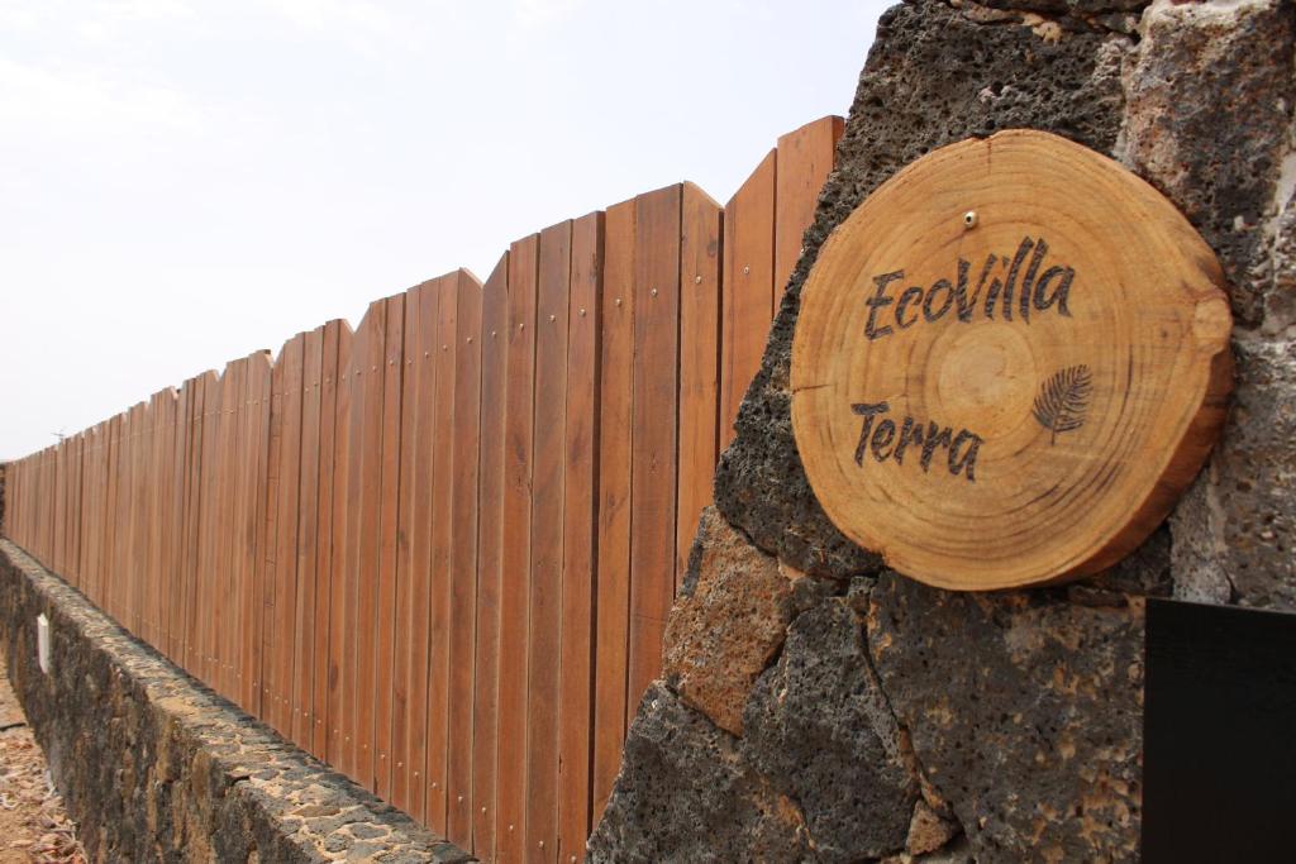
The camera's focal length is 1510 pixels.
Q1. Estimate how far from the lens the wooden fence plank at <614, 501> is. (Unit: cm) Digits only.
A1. 332.7

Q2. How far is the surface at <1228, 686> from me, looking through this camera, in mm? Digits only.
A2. 1807

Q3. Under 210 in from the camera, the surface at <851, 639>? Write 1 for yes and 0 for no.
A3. 1

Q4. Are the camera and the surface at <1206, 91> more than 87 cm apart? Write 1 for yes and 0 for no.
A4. 1

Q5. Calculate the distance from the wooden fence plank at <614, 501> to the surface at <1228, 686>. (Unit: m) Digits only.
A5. 1.709

